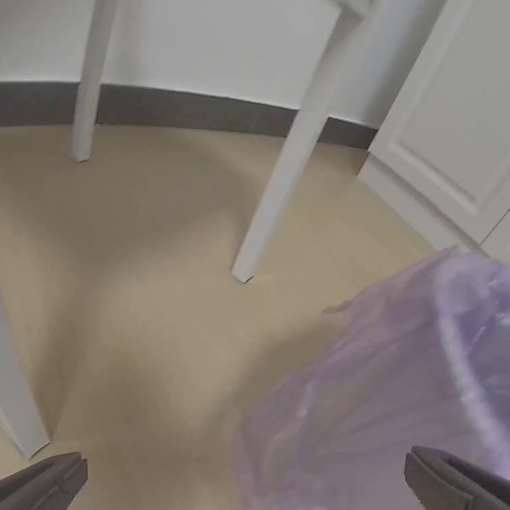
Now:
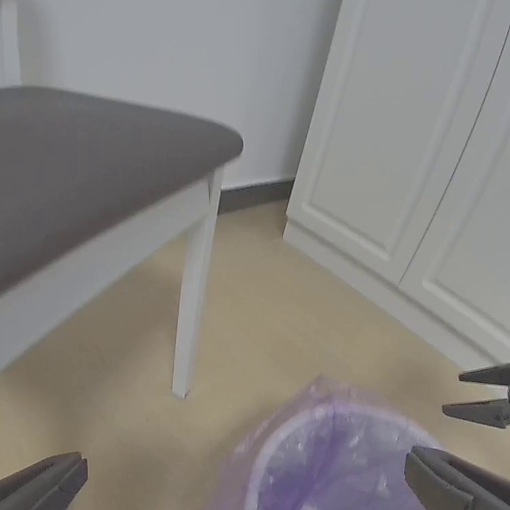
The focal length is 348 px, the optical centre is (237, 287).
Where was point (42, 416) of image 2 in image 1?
[68, 260]
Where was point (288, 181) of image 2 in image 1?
[372, 129]
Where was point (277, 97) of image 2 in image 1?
[381, 34]
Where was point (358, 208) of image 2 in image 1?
[453, 155]
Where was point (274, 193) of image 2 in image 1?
[355, 138]
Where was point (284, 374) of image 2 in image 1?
[357, 294]
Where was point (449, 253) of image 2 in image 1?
out of view
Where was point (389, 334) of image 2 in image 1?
hidden
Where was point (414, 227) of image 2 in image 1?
out of view
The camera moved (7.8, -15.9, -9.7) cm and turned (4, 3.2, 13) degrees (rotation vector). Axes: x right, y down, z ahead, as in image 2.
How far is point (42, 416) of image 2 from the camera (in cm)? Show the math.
In image 1: (68, 260)
Lens distortion: too large to triangulate
Estimated depth ≈ 49.0 cm
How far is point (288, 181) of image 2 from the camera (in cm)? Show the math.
In image 1: (372, 129)
Lens distortion: too large to triangulate
Estimated depth ≈ 127.5 cm
